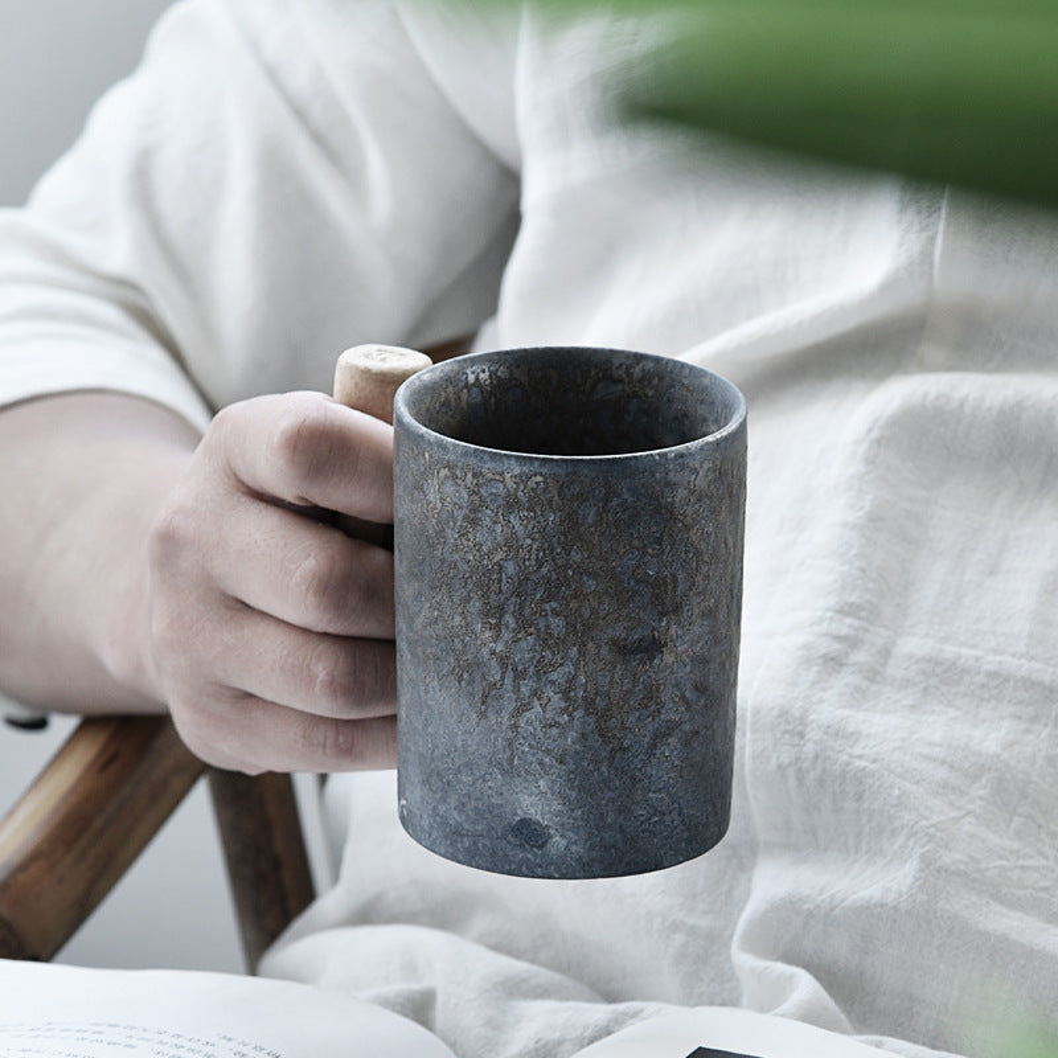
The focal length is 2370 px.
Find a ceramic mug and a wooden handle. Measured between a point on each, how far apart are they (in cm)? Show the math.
Ceramic mug: pixel (569, 609), depth: about 49.6 cm
Wooden handle: pixel (372, 398), depth: about 57.3 cm
Gap across the image: about 6.7 cm
Depth gap = 57.3 - 49.6 = 7.7 cm
Straight-line distance = sqrt(gap across the image^2 + depth gap^2) = sqrt(6.7^2 + 7.7^2) = 10.2 cm
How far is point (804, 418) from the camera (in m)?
0.694
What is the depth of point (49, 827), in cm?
74.1
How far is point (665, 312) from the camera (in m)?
0.740
